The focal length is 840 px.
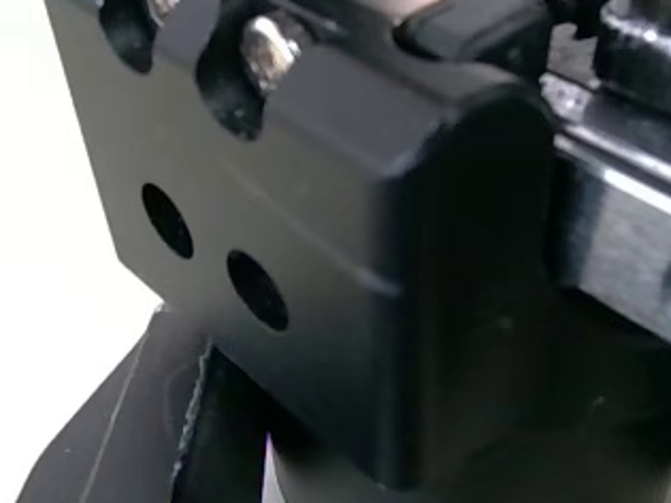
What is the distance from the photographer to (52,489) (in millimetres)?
62

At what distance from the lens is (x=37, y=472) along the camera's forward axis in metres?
0.06

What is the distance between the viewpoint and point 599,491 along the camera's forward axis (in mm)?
73

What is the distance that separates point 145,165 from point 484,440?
0.098ft

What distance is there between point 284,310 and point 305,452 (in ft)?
0.08

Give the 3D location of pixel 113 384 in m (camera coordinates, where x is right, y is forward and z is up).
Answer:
(-0.018, 0.069, -0.011)

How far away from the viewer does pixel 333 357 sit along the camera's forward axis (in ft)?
0.17

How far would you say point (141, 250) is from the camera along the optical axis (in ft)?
0.21

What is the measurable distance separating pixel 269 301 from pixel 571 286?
0.02 metres

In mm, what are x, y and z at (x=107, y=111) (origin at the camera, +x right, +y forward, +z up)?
(-16, 61, 10)

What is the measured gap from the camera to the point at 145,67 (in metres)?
0.06

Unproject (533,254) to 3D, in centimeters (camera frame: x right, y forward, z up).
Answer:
(1.2, 5.2, 0.0)

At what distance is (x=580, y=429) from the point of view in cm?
6.5

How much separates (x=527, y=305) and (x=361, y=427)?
13 mm

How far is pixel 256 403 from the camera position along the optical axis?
3.06 inches

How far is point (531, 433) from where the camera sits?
64mm
